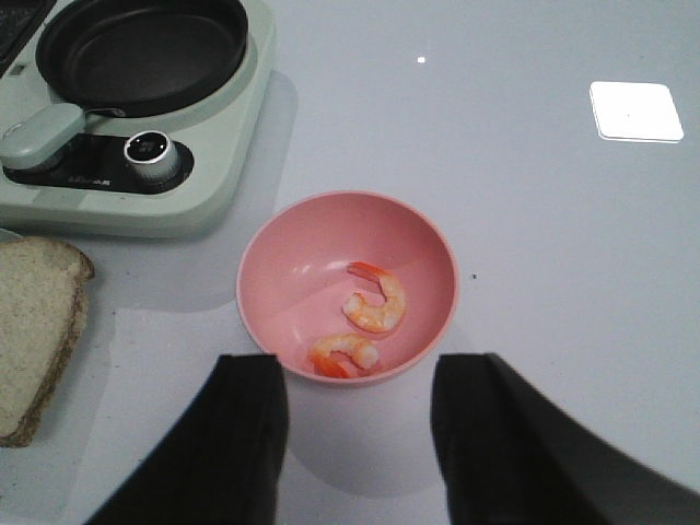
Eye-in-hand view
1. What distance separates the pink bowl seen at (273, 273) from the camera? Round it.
35cm, roughly.
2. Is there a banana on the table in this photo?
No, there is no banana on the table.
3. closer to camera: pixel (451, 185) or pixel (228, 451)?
That would be pixel (228, 451).
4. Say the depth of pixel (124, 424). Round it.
About 34cm from the camera.
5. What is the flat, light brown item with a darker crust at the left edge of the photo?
It is a slice of bread.
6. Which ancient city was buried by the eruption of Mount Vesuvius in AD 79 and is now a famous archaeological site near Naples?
The city was Pompeii.
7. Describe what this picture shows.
A gripper's two dark fingers reach over a pale table holding a round container with two shrimp in it, a slice of bread, a light green cooking appliance with a black pan, and a small white rectangle.
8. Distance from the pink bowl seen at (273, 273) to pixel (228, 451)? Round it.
My estimate is 27cm.
